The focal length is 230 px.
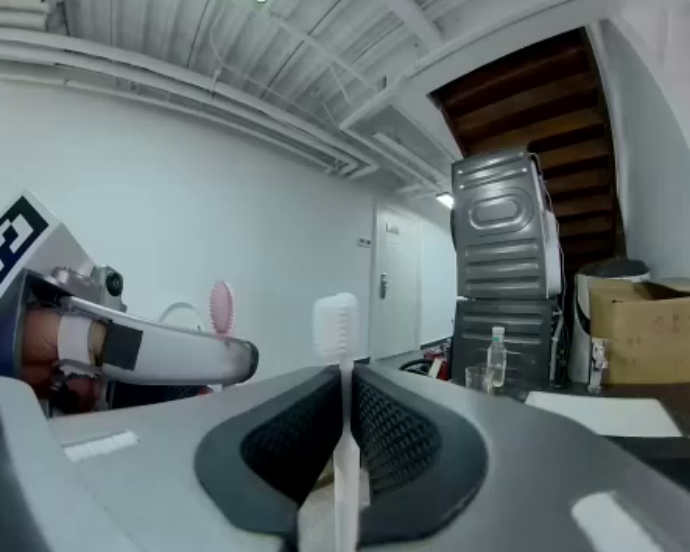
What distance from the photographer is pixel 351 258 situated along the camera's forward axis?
271.1 cm

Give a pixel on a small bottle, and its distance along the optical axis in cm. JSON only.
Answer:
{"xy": [496, 353], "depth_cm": 74.4}

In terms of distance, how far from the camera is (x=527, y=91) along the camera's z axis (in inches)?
46.76

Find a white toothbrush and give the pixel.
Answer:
[340, 452]

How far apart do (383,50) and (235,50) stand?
45.19 inches

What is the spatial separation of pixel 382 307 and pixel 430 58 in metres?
2.640

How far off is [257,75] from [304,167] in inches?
40.23

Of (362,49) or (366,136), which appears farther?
(366,136)

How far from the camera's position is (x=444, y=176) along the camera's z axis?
8.689 ft

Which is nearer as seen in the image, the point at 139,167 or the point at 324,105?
the point at 139,167

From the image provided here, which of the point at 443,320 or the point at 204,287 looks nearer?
the point at 204,287

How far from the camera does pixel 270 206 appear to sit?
2.107 meters

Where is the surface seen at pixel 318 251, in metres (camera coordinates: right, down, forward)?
(-0.278, -0.250, 2.442)

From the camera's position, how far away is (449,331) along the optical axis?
13.393 feet

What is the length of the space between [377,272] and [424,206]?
5.274ft

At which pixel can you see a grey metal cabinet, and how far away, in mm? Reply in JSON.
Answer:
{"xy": [506, 256], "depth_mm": 1066}

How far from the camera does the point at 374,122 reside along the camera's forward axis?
206.9 cm

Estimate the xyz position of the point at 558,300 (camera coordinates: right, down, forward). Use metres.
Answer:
(1.029, 0.144, 0.912)

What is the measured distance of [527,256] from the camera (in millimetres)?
987

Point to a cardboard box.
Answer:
[659,326]

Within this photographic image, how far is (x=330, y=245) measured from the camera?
2539 millimetres
